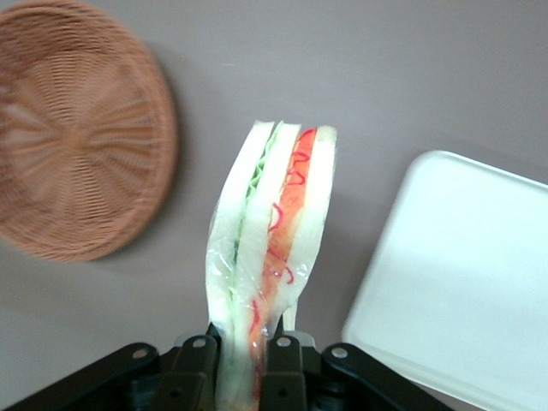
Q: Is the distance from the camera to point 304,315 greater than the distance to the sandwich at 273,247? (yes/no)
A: yes
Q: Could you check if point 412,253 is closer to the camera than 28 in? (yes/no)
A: yes
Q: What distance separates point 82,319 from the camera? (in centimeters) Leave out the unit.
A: 45.5
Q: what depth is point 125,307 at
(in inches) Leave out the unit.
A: 17.5
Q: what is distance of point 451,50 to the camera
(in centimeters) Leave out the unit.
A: 35.3
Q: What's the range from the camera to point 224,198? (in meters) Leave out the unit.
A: 0.140
